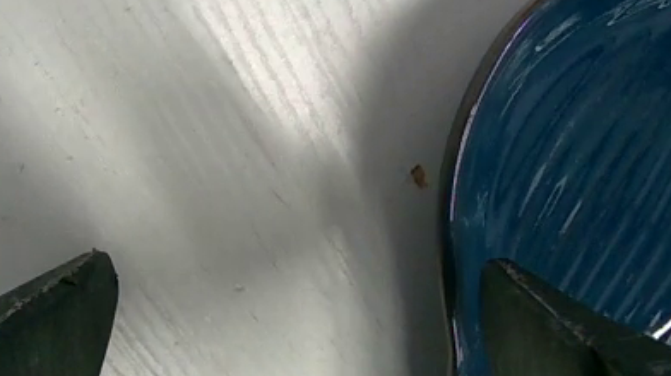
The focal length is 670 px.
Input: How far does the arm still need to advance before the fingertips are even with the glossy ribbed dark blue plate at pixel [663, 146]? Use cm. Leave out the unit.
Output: 4.8
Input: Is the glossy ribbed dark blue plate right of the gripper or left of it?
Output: right
